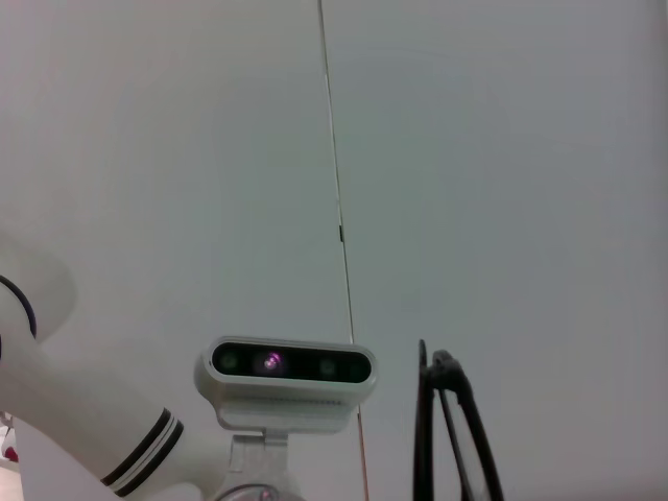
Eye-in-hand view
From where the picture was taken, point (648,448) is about 0.735 m away.
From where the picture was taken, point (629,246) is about 0.727 m away.
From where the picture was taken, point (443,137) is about 0.711 m away.
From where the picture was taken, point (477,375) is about 0.726 m away.
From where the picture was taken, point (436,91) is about 0.709 m away.
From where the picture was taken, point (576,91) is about 0.719 m away.
